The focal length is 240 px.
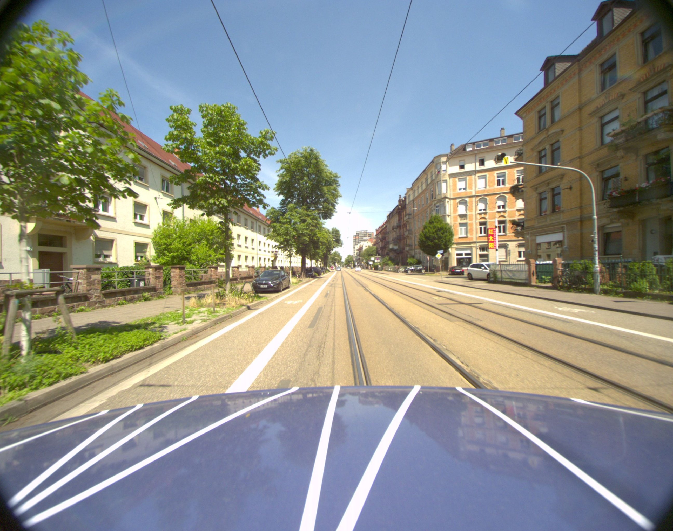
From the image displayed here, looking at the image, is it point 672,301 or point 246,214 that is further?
point 246,214

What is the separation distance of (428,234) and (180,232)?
101 ft

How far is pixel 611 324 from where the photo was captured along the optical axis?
22.7ft

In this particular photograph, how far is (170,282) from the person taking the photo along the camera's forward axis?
41.6 feet

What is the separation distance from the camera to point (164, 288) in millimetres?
12869

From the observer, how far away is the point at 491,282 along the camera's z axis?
17.4 metres

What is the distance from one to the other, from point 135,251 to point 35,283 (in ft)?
21.6

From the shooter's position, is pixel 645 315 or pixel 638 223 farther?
pixel 638 223

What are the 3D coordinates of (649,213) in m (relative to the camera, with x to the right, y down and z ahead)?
(17.29, -3.02, 13.13)

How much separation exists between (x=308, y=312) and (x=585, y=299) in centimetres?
1247

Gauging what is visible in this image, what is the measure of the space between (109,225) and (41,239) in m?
2.94

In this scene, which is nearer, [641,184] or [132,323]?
[132,323]

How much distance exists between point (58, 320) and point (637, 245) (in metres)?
24.3

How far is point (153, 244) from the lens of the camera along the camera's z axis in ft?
61.0

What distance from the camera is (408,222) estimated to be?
58.6 metres

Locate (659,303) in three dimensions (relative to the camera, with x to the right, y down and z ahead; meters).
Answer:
(11.30, 1.25, 8.30)

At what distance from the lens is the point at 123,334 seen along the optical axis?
5.93m

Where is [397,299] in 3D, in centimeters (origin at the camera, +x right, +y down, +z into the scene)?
(311, 164, 1236)

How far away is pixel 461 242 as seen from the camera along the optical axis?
39200 mm

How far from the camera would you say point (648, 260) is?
45.1 ft

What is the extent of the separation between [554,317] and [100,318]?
48.6 feet

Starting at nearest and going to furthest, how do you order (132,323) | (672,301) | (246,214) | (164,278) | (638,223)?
(132,323) < (672,301) < (164,278) < (638,223) < (246,214)

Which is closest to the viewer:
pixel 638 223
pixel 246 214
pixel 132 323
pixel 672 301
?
pixel 132 323
